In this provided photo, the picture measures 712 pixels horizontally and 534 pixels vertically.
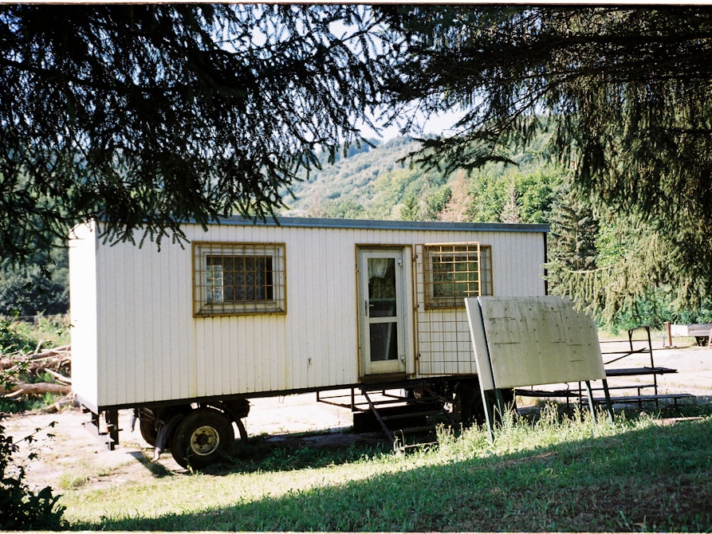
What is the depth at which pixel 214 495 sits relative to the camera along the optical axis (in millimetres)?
5299

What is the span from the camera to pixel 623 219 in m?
7.09

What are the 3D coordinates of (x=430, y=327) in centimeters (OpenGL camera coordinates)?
(93, -75, -799)

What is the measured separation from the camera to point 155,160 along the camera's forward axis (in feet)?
11.8

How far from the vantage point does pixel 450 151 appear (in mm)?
4555

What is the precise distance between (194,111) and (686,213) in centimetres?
463

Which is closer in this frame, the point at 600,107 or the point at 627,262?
the point at 600,107

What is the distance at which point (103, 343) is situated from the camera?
638 centimetres

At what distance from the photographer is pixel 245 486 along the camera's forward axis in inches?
219

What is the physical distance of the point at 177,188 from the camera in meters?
3.72

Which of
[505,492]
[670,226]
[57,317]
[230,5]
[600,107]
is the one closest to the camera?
[230,5]

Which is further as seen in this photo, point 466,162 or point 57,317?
point 57,317

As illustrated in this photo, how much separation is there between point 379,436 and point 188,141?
5.56 m

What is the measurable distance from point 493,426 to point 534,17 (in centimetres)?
455

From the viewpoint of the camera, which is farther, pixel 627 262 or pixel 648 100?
pixel 627 262

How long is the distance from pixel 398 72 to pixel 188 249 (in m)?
3.81

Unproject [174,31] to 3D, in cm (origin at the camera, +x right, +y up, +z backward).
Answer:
(-94, 122, -334)

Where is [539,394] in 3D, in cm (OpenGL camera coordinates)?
(240, -166, -839)

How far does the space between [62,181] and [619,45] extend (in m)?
3.48

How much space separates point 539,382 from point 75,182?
523 cm

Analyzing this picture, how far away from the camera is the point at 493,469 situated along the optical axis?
4723mm

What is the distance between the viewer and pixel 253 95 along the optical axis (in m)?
3.56

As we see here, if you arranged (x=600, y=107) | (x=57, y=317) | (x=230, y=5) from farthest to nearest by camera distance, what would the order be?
1. (x=57, y=317)
2. (x=600, y=107)
3. (x=230, y=5)
